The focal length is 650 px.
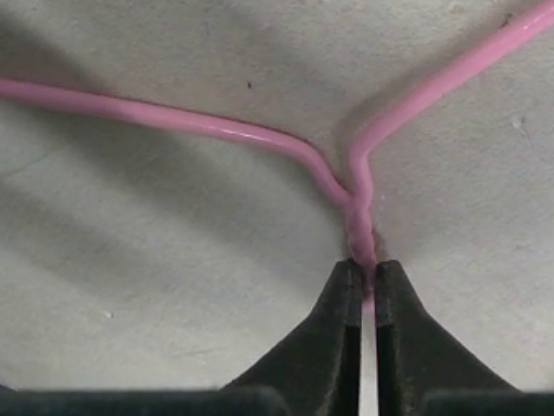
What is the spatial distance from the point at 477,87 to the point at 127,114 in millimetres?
72

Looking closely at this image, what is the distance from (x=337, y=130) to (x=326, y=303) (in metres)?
0.037

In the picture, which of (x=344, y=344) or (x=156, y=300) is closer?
(x=344, y=344)

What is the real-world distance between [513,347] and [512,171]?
6.0 centimetres

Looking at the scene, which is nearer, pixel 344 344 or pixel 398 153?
pixel 344 344

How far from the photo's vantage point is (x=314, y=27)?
0.118 metres

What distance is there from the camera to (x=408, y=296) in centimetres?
11.6

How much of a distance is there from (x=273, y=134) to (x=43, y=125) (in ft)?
0.167

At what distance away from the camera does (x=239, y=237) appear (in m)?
0.159

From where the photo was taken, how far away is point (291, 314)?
17.4cm

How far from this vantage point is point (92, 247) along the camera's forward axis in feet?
0.564

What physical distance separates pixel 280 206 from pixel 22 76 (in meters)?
0.060

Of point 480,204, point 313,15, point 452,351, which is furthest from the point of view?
point 480,204

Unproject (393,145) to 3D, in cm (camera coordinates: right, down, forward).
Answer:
(2.4, -1.3, 13.1)

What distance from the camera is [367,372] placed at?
0.088 meters

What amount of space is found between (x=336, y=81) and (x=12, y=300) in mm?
121

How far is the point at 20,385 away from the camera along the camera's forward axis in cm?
22.7

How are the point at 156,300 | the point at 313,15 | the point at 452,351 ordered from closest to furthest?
the point at 452,351, the point at 313,15, the point at 156,300

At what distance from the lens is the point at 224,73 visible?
129mm

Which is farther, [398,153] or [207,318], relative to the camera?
[207,318]

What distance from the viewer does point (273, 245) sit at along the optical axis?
0.519 feet

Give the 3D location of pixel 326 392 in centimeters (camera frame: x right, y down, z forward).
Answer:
(0.6, 2.2, 7.8)

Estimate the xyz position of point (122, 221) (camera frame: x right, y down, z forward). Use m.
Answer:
(-0.037, 0.003, 0.163)
